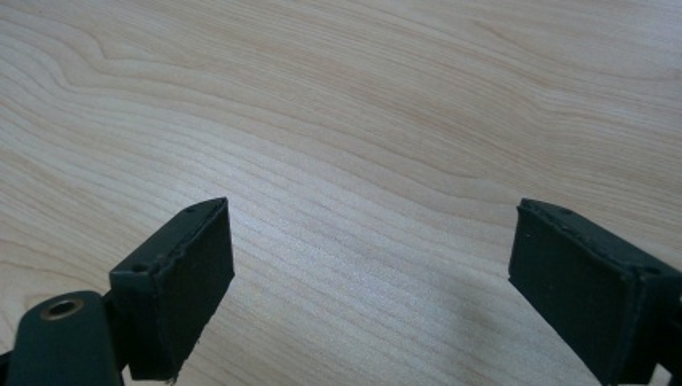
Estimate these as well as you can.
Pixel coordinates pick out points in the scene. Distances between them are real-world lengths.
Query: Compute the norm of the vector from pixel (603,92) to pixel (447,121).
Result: Around 7.4cm
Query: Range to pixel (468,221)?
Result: Around 13.9cm
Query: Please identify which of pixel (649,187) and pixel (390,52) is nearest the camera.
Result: Pixel (649,187)
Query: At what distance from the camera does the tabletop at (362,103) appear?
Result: Around 17.3cm
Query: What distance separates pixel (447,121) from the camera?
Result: Around 16.3cm
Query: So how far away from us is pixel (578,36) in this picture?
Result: Around 18.0cm
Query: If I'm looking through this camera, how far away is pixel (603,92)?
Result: Around 16.2cm
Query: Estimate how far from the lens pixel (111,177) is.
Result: Around 16.6cm
